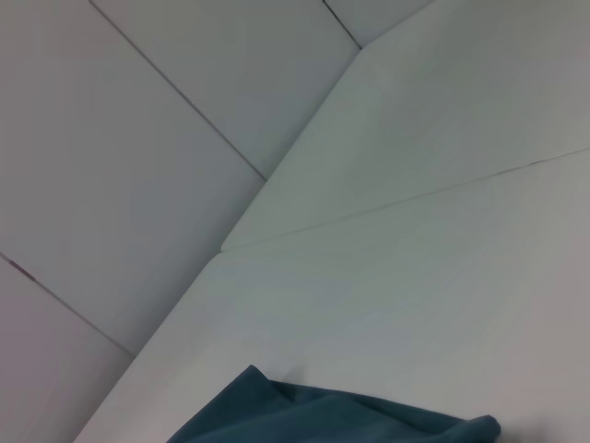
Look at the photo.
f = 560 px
In three-dimensional space, how far apart are the spot at 334,396 and the shirt at 304,416? Roughly is fine.
0.03 m.

Give the depth of the shirt at 304,416 relative to the camera. Roughly is fine.
0.42 m.

From the camera's point of view, is the spot at 554,258 or the spot at 268,335 farther away?
The spot at 268,335.

